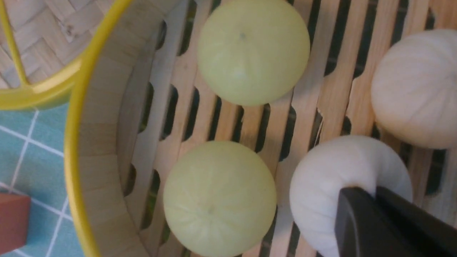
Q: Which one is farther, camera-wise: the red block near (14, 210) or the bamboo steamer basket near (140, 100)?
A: The red block.
